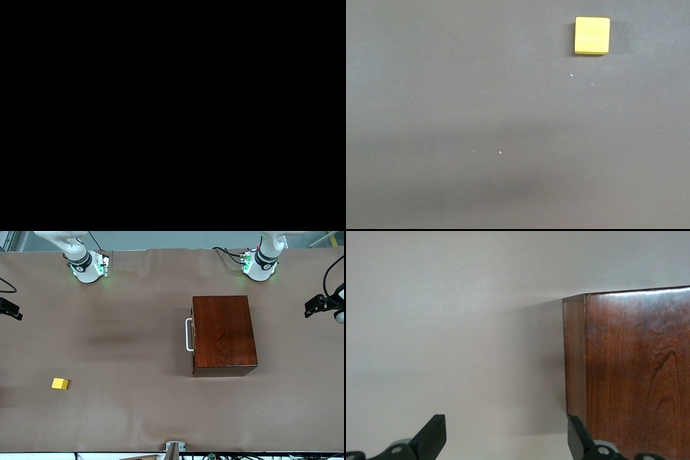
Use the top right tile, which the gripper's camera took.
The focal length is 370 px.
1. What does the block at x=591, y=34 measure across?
Roughly 2 in
